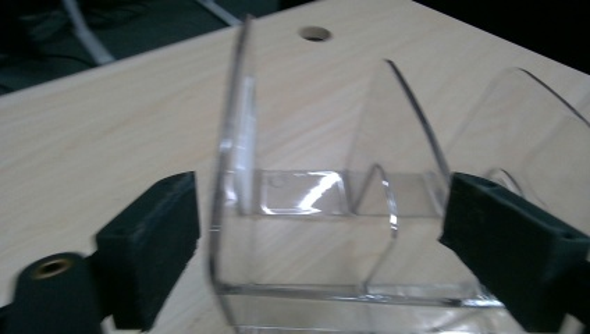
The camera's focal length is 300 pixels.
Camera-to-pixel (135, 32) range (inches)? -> Looks like 66.0 in.
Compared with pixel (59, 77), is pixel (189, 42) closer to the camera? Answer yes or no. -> Yes.
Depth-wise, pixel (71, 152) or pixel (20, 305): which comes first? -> Pixel (20, 305), I think.
